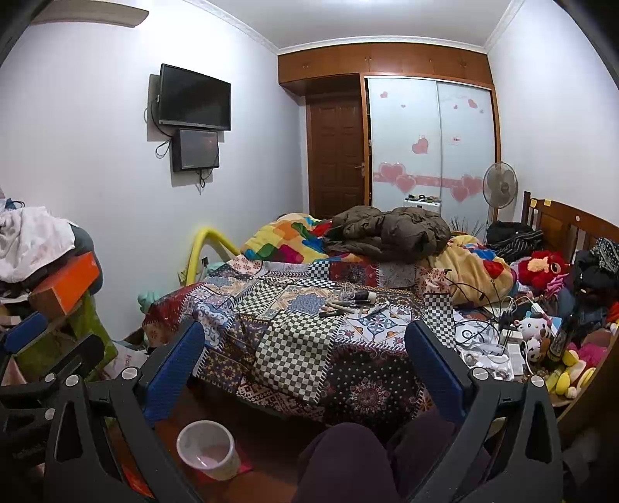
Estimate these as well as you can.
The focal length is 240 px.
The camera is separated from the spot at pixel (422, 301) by 77.1 centimeters.
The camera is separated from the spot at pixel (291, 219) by 140.1 centimeters.
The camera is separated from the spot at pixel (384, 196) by 242.3 centimeters.
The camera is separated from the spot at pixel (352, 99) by 266.6 centimeters.
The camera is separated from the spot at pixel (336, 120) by 287.0 centimeters.
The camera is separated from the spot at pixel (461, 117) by 180.5 centimeters.
